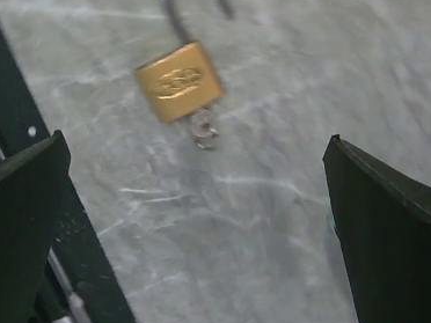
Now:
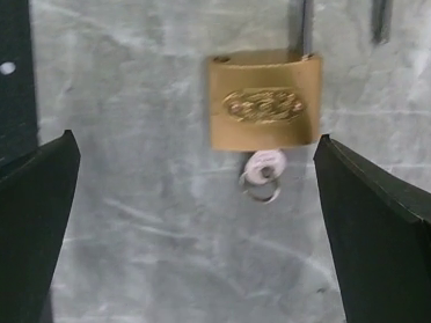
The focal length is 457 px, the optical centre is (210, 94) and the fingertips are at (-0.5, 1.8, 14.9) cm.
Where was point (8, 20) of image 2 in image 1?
[19, 98]
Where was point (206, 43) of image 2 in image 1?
[132, 62]
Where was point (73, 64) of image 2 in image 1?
[63, 107]
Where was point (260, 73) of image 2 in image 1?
[164, 65]
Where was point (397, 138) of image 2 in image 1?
[280, 71]
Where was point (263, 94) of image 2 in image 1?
[171, 76]
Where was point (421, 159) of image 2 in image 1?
[302, 78]
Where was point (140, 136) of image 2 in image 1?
[121, 136]
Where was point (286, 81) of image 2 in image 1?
[182, 63]
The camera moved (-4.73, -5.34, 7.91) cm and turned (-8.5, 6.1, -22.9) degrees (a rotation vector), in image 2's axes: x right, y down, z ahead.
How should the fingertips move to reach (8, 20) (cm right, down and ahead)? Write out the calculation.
Same point in image 1: (19, 98)
Lens distortion: small
Without the rotation = (19, 98) rotated by (8.5, -6.1, 22.9) degrees = (-16, -61)
Disparity in y = -61 - 20 = -81 px
Pixels from centre = -61 - 94 = -155 px
Depth = (focal length · move down - pixels from centre · move ahead) / disparity = (457 · (-5.34) - (-155) · 7.91) / (-81) = (-2440.38 - (-1226.05)) / (-81) = -1214.33 / (-81) = 15.0 cm
Right of the camera = (x - centre x) · depth / focal length = (8 - 210) · 15.0 / 457 = -6.6 cm
Down from the camera = (y - centre y) · depth / focal length = (20 - 94) · 15.0 / 457 = -2.4 cm
Offset = (right, down, depth) - fingertips = (-6.6, -2.4, 15.0) - (-0.5, 1.8, 14.9) = (-6.1, -4.2, 0.1) cm
Between the fingers? no
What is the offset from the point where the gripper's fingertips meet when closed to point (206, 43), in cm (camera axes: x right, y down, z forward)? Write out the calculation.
Same point in image 1: (132, 62)
Lens distortion: small
Without the rotation = (132, 62) rotated by (8.5, -6.1, 22.9) degrees = (113, -47)
Disparity in x = 113 - 206 = -93 px
Pixels from centre = 113 - 210 = -97 px
Depth = (focal length · move right - pixels from centre · move ahead) / disparity = (457 · (-4.73) - (-97) · 7.91) / (-93) = (-2161.61 - (-767.27)) / (-93) = -1394.34 / (-93) = 15.0 cm
Right of the camera = (x - centre x) · depth / focal length = (206 - 210) · 15.0 / 457 = -0.1 cm
Down from the camera = (y - centre y) · depth / focal length = (43 - 94) · 15.0 / 457 = -1.7 cm
Offset = (right, down, depth) - fingertips = (-0.1, -1.7, 15.0) - (-0.5, 1.8, 14.9) = (0.4, -3.5, 0.1) cm
Between the fingers? no
